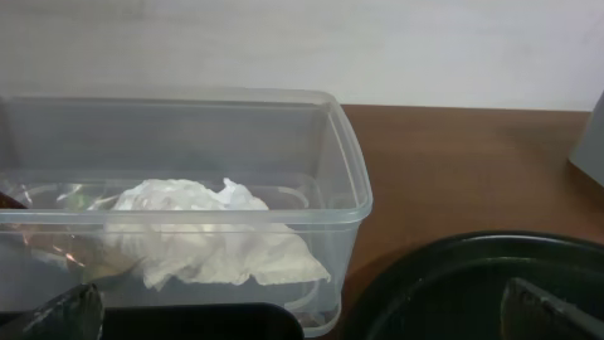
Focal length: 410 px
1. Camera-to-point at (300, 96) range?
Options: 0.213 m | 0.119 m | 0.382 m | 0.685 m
0.382 m
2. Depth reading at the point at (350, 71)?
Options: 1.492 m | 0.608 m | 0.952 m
0.608 m
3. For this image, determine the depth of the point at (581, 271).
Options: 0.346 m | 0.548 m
0.346 m
